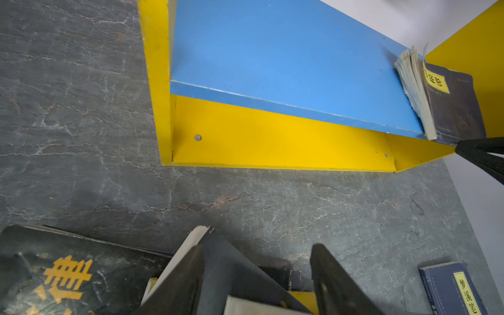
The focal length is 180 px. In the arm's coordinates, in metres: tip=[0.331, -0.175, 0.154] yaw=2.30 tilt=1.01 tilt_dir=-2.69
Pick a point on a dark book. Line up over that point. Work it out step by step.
Dark book: at (232, 259)
Going straight down, the gripper lands at: (223, 256)
Gap right in the picture ≈ 0.009 m
Gap up in the picture ≈ -0.002 m
Picture right, in the arm's axes = (cos(yaw), sin(yaw)) = (cos(2.30), sin(2.30)) = (-0.666, 0.746)
Picture up, in the arm's axes = (-sin(yaw), cos(yaw)) = (-0.746, -0.666)
Move = gap right × picture right + gap up × picture up = 0.009 × (-0.666, 0.746) + (-0.002) × (-0.746, -0.666) = (-0.005, 0.008) m
New position = tip + move = (0.331, -0.175) + (-0.005, 0.008) = (0.326, -0.167) m
Distance to move = √((-0.005)² + 0.008²) = 0.009 m
Lined up to begin with (within 0.02 m)? 0.009 < 0.02, so yes
